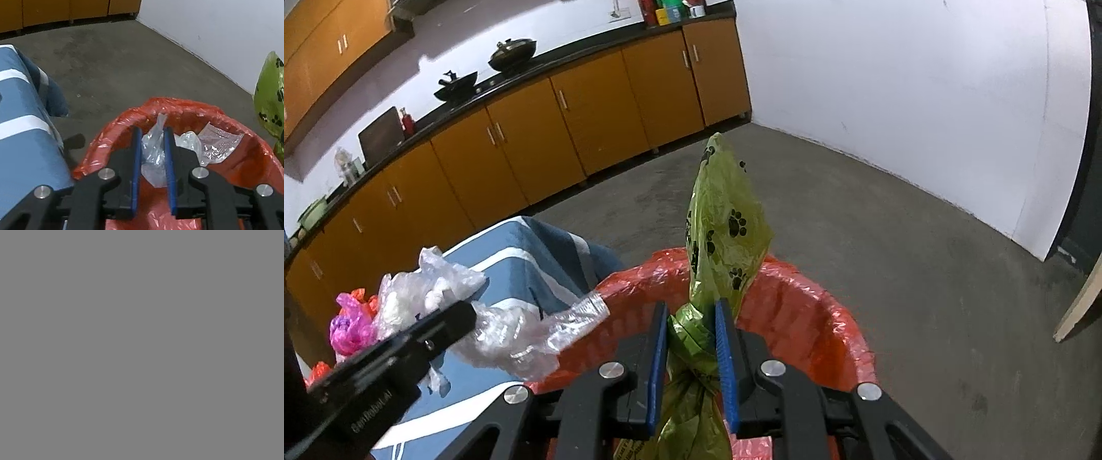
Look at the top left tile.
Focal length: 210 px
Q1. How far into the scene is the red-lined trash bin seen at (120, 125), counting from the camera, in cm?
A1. about 28.3 centimeters

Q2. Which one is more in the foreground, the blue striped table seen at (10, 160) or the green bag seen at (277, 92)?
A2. the green bag

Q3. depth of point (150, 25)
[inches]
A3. about 74.9 inches

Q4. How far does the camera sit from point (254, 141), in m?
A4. about 0.310 meters

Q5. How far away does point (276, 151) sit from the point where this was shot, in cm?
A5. about 17.1 centimeters

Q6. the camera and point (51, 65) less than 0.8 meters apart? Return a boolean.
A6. false

